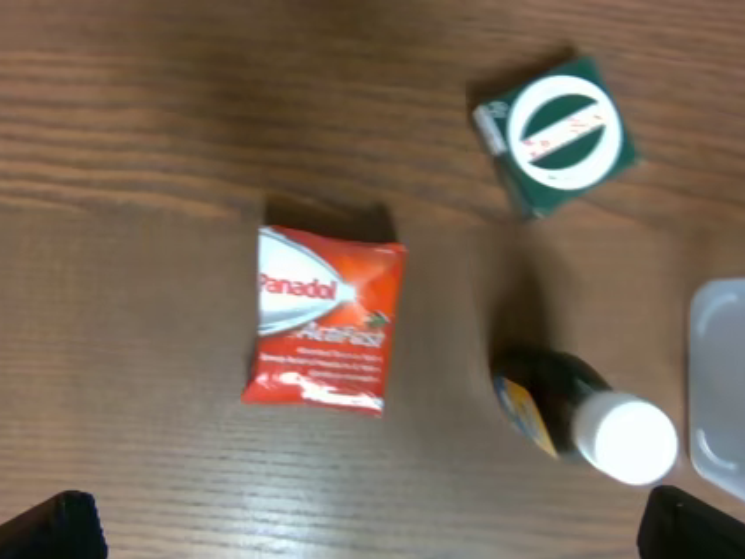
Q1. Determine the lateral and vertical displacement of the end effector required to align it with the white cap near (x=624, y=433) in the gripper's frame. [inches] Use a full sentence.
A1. To center the white cap near (x=624, y=433) on the tool axis, the gripper moves 3.9 in right and 2.3 in down.

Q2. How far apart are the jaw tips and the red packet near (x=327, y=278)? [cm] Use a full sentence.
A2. The gap from the gripper tips to the red packet near (x=327, y=278) is around 18.5 cm.

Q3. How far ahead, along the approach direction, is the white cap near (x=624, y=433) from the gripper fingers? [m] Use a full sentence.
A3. The forward distance from the fingertips along the approach axis to the white cap near (x=624, y=433) is 0.098 m.

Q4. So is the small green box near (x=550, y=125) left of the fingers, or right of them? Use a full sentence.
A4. The side of the gripper that the small green box near (x=550, y=125) is on is the right.

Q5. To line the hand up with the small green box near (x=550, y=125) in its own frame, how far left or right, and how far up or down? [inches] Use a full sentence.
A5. The alignment correction needed for the small green box near (x=550, y=125) in the gripper's frame is 3.9 in right and 1.3 in up.

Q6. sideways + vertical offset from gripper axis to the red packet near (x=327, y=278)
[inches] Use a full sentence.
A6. The in-plane displacement from the gripper axis to the red packet near (x=327, y=278) amounts to 0.5 in left and 1.2 in down.

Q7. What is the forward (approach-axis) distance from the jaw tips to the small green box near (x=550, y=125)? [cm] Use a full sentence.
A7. The fingertips would draw level with the small green box near (x=550, y=125) after a forward move of 23.2 cm.

